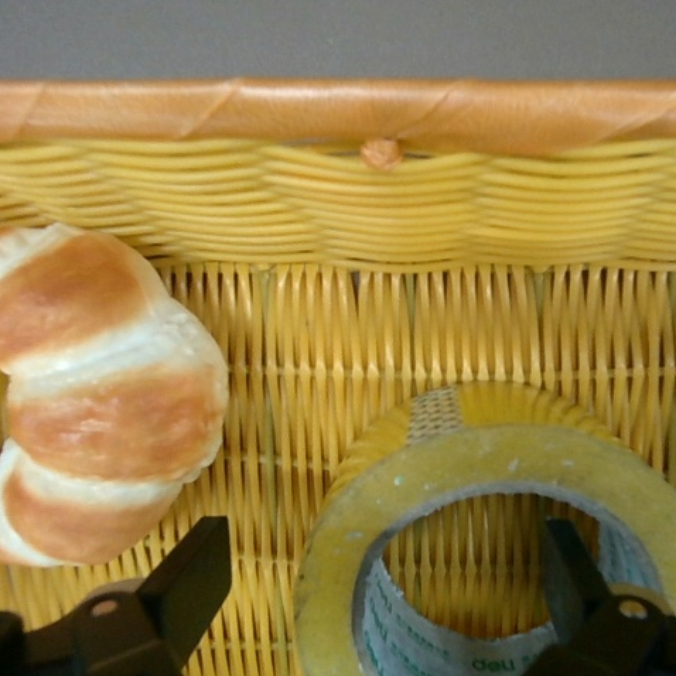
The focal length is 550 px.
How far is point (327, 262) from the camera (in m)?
0.172
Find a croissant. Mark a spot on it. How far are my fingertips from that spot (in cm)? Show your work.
Where the fingertips would meet: at (386, 552), depth ≈ 16.4 cm
Croissant: at (91, 381), depth ≈ 13.3 cm
Forward = object depth - fingertip depth = 13.3 - 16.4 = -3.1 cm
Right of the fingertips ≈ -7.0 cm
Down from the fingertips ≈ -5.4 cm
Total distance = sqrt(forward^2 + right^2 + down^2) = sqrt((-3.1)^2 + (-7.0)^2 + (-5.4)^2) = 9.4 cm
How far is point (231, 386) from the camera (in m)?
0.181
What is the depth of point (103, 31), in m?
0.168
